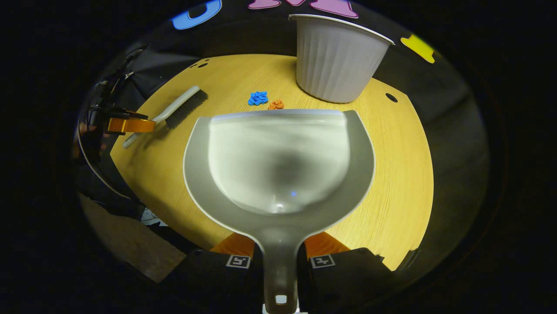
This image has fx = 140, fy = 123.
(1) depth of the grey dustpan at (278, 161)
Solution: About 16.3cm.
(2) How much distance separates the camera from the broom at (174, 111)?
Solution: About 25.4cm.
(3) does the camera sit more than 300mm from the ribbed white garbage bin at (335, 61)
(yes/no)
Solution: No.
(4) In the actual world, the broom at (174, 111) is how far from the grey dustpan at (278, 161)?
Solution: About 31.0cm.
